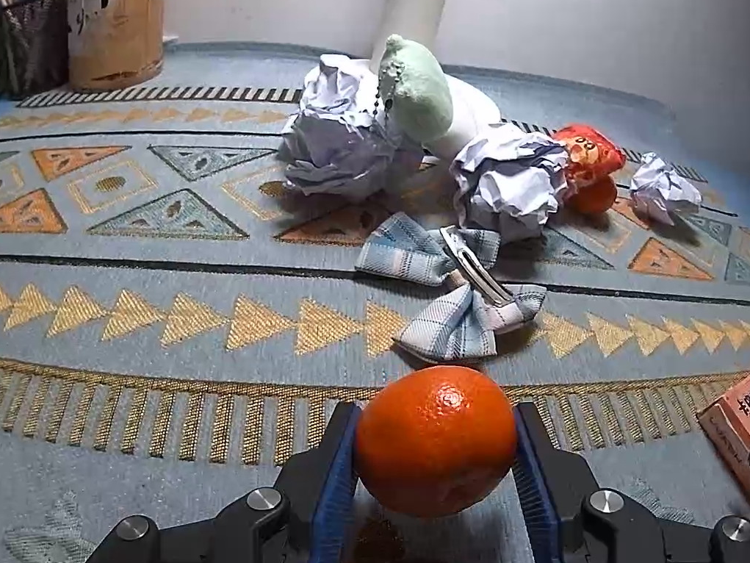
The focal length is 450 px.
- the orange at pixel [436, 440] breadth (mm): 41
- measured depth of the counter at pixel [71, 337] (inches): 5.3
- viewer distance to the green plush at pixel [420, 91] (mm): 179
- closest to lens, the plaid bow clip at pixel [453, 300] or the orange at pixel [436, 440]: orange
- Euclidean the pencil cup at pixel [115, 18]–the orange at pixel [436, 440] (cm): 38.3
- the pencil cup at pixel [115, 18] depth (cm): 23.8
